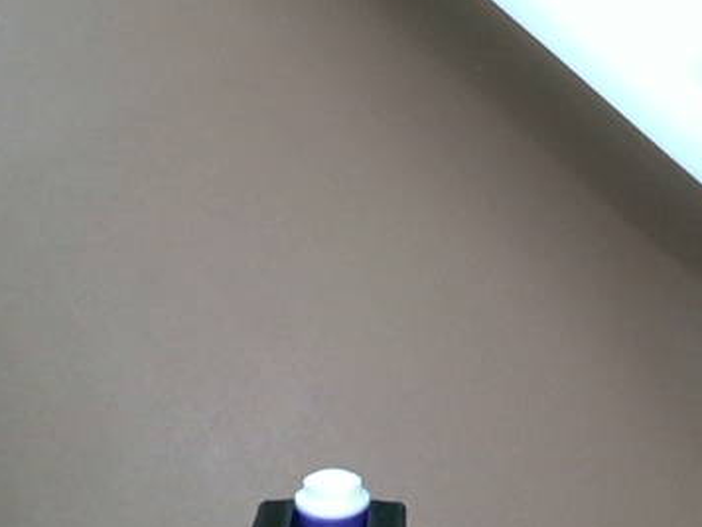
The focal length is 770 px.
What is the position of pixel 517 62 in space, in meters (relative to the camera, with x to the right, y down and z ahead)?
(0.108, -0.130, 0.489)

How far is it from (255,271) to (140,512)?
0.130 m

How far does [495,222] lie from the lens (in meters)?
0.433

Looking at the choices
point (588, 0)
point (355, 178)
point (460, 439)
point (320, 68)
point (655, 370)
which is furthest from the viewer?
point (588, 0)

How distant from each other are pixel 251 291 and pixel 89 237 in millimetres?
89

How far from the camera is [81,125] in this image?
43.1 centimetres

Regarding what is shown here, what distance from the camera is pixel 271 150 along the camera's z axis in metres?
0.438

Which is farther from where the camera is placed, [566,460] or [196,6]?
[196,6]

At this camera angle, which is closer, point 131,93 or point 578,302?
point 578,302

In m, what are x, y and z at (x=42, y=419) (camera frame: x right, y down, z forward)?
(-0.143, 0.072, 0.358)

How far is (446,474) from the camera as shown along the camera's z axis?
1.202 ft

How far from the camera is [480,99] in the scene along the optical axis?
18.58 inches

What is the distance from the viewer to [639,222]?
0.443m

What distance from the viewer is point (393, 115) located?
0.459m

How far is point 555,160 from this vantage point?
45.6 cm

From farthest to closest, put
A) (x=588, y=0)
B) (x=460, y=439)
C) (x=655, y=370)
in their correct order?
(x=588, y=0) > (x=655, y=370) > (x=460, y=439)

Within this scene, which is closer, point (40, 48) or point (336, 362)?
point (336, 362)

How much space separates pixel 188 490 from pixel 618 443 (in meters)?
0.212

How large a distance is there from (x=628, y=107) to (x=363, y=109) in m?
0.178

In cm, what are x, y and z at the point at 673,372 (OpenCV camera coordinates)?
(17.3, 5.8, 40.3)

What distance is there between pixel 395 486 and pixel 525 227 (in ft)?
0.540

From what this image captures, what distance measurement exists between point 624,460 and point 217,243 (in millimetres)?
236

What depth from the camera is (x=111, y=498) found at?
34.6cm
